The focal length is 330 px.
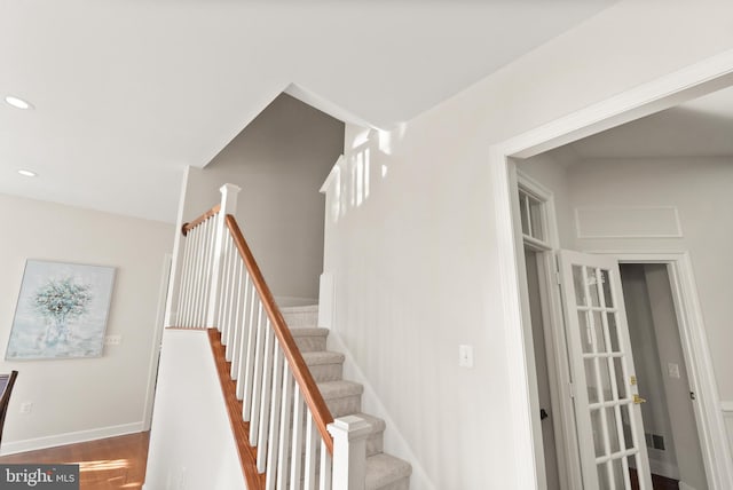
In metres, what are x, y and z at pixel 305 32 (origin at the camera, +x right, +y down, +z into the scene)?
(-0.32, -1.11, 1.75)

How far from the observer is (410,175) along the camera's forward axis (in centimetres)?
244

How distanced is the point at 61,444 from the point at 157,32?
15.7ft

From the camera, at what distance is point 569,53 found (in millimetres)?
1670

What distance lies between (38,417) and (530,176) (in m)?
5.75

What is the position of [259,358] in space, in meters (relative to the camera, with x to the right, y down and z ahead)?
(-0.55, 0.58, 1.71)

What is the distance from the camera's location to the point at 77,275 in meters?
4.25

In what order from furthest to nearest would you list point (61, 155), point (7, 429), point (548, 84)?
1. point (7, 429)
2. point (61, 155)
3. point (548, 84)

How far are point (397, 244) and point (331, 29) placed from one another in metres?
1.37

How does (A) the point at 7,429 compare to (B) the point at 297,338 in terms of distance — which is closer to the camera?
(B) the point at 297,338

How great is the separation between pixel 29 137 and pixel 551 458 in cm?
480

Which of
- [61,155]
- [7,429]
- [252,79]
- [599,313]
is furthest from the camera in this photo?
[7,429]

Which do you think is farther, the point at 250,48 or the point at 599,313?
the point at 599,313

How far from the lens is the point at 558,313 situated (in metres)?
2.47

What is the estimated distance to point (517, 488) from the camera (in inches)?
61.1

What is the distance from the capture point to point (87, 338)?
421 cm

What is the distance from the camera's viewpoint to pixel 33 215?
4141 mm

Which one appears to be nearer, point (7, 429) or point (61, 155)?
point (61, 155)

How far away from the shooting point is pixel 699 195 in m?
3.06

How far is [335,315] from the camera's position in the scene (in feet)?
9.46

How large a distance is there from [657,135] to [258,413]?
11.5 feet

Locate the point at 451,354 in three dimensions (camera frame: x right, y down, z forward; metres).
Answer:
(0.49, 0.63, 1.94)

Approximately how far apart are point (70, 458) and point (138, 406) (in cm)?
91
